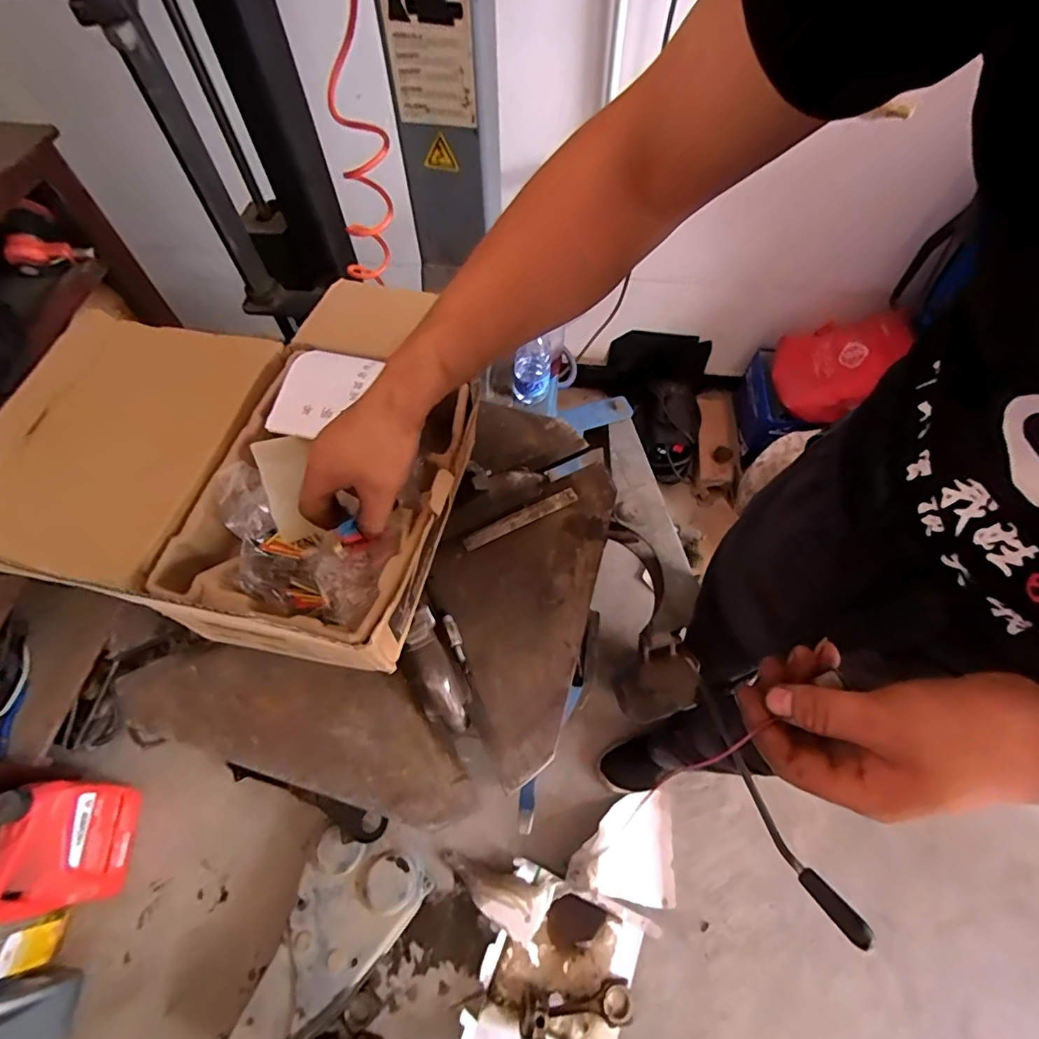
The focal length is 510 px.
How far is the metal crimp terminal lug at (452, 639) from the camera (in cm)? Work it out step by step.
Endpoints: (447, 614), (462, 663)
Physical span ≈ 5.6 cm
Apparent span = √((462 - 447)² + (663 - 614)²) = 51 px
Distance = focal length · physical span / apparent span = 510 · 5.6 / 51 = 56.0 cm
